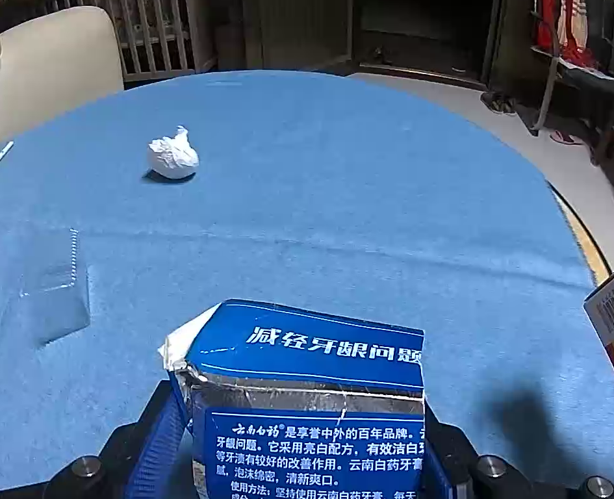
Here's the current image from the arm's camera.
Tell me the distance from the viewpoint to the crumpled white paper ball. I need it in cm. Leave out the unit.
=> 36.6
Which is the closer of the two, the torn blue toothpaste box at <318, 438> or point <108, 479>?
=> point <108, 479>
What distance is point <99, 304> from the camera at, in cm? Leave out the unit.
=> 26.5
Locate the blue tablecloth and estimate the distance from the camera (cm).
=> <318, 204>, 34.9 centimeters
